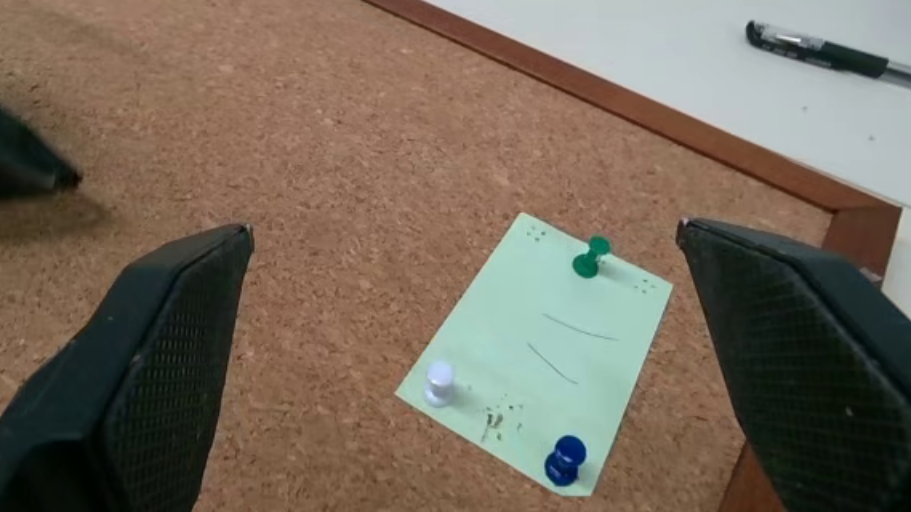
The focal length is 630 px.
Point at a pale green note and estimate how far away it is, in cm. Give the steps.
Pixel: (545, 344)
Edges: (456, 305), (627, 396)
Apparent span = sqrt((627 - 456)^2 + (396 - 305)^2) = 194 px
Real span: about 5.0 cm
Depth = focal length * real span / apparent span = 630 * 5.0 / 194 = 16.2 cm
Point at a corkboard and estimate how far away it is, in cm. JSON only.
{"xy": [216, 88], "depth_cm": 24.3}
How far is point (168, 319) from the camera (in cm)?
7.0
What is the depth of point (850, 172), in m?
0.252
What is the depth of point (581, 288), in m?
0.184
